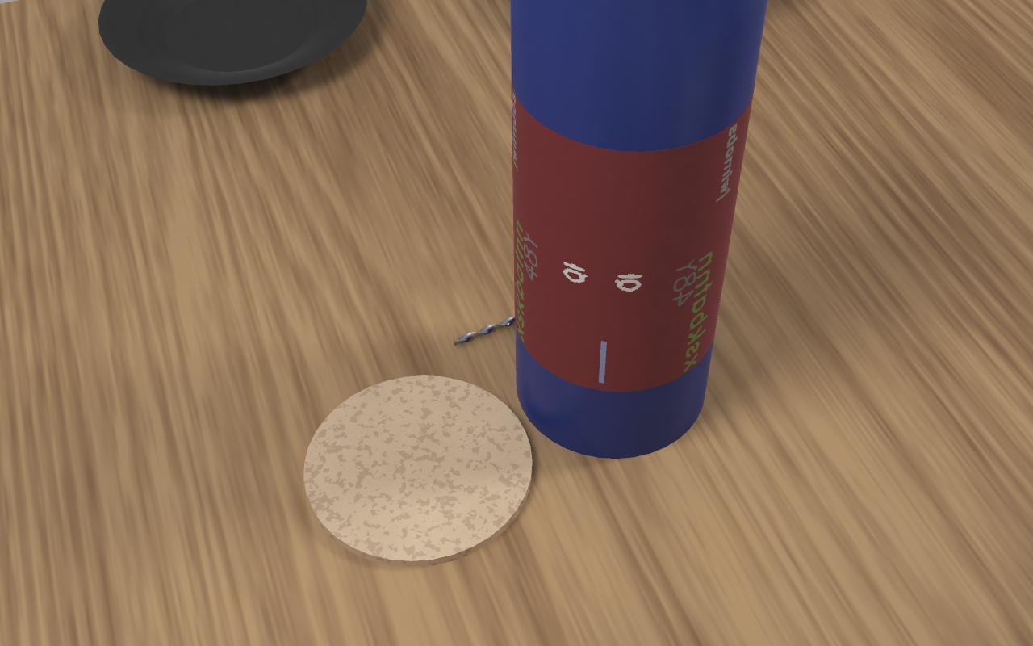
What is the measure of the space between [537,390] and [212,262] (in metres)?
0.172

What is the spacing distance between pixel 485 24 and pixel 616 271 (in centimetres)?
31.2

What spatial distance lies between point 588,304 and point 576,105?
0.080 m

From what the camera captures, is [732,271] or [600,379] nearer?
[600,379]

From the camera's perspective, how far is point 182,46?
2.151 feet

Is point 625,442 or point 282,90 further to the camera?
point 282,90

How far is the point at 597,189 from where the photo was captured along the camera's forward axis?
378 millimetres

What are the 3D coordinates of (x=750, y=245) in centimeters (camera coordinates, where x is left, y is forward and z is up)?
(-10.4, 55.4, 3.4)

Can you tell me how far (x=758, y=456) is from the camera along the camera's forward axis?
475 millimetres

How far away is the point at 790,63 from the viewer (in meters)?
0.647

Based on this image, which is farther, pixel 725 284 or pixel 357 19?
pixel 357 19

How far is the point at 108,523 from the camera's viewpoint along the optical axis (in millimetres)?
457

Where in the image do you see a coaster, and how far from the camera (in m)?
(418, 471), 0.467 m

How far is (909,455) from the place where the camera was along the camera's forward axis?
475 millimetres

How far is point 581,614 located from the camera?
1.411 ft

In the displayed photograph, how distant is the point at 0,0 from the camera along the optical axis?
6.921 ft

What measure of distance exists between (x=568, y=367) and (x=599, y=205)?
80 mm

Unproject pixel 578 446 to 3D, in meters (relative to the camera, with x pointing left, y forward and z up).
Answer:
(-0.024, 0.474, -0.047)
